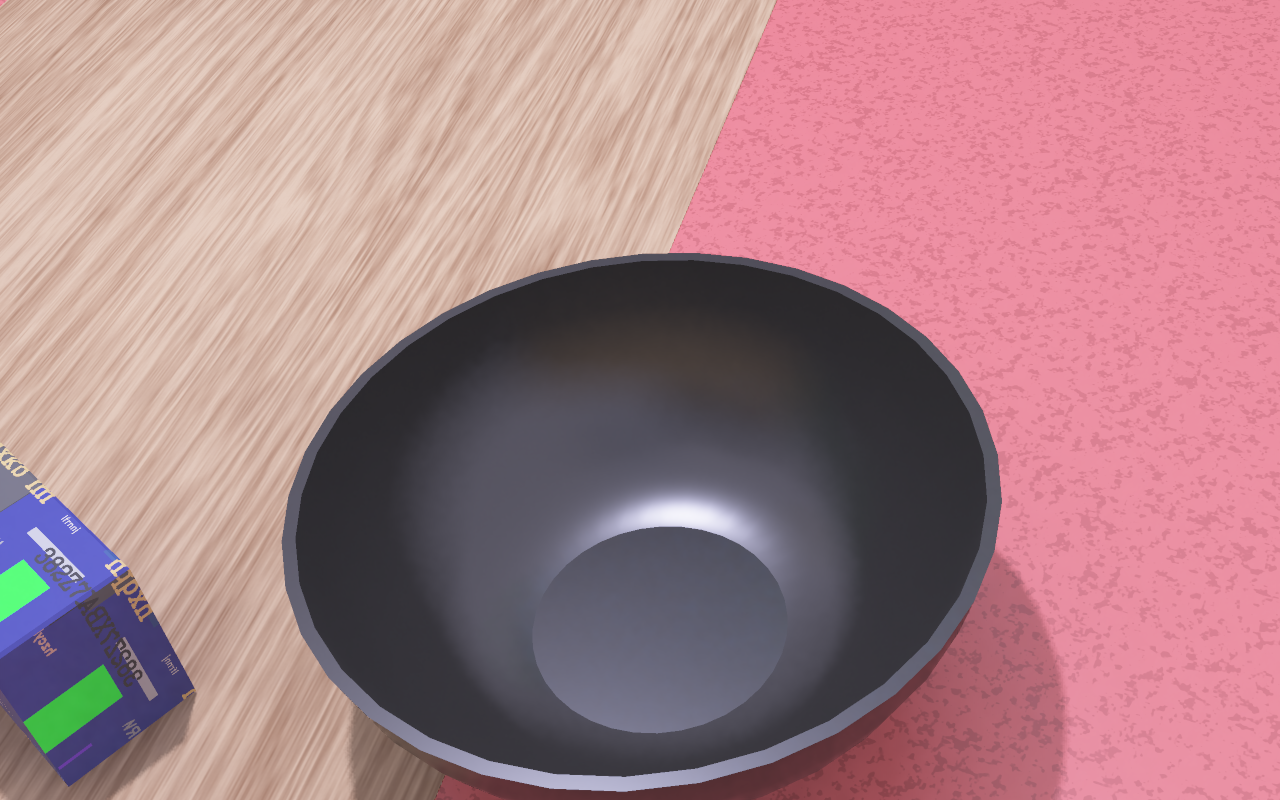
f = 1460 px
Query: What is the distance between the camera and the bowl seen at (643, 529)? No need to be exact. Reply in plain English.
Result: 0.38 meters from the camera.
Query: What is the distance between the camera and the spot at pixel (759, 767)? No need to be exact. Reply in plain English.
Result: 0.26 meters from the camera.
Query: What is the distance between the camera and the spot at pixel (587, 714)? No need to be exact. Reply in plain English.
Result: 0.34 meters from the camera.
